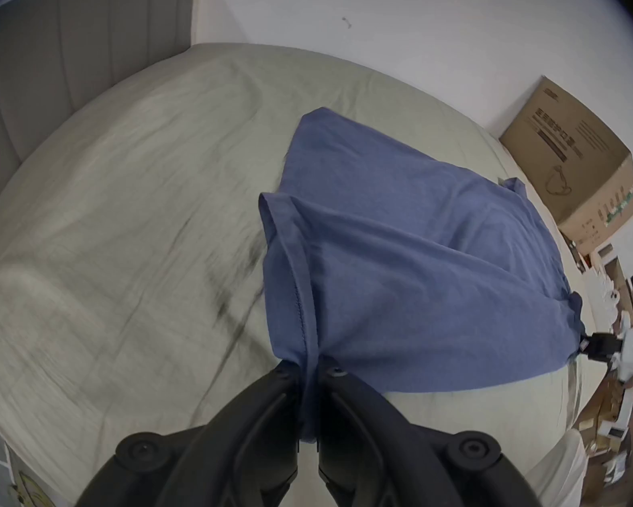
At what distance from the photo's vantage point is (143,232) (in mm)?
153

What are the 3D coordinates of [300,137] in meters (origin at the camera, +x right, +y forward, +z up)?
(-0.019, 0.266, 0.147)

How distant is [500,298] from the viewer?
0.199 meters

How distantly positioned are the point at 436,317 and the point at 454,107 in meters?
1.098

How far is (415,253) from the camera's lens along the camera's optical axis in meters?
0.198

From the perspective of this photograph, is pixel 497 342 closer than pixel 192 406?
No

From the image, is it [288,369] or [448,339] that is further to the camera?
[448,339]

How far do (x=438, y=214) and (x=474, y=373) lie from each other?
0.595 ft

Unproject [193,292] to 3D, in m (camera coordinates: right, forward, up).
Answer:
(-0.086, 0.143, -0.026)

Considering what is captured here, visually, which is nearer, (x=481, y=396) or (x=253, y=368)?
(x=253, y=368)

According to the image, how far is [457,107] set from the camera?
0.794 meters

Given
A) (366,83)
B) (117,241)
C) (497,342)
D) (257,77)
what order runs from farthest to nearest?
(366,83) > (257,77) > (497,342) > (117,241)

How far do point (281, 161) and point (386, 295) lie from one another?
173 mm

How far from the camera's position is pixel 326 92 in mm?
389

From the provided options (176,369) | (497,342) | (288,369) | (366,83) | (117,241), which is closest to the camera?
(288,369)

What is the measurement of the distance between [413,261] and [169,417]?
0.729ft

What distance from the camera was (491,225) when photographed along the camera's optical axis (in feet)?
0.881

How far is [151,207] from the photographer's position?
167 mm

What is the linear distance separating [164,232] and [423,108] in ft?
2.358

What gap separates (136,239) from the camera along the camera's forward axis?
0.489 feet

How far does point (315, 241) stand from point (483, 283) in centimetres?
18.6

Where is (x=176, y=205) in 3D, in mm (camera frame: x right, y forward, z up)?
(-123, 174, 44)

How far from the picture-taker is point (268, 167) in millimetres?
225
